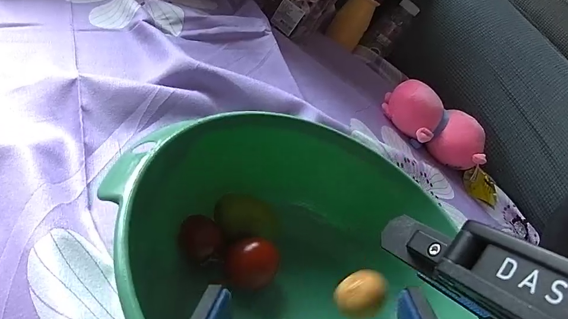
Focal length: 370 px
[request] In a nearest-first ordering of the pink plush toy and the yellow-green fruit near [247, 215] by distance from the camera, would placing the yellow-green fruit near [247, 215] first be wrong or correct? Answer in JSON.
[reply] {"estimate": "correct"}
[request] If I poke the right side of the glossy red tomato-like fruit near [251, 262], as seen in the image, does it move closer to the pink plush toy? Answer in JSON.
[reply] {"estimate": "no"}
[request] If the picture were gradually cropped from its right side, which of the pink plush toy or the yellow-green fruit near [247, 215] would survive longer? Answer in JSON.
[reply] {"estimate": "the yellow-green fruit"}
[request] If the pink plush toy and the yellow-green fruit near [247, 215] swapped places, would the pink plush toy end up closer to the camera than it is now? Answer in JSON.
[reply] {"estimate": "yes"}
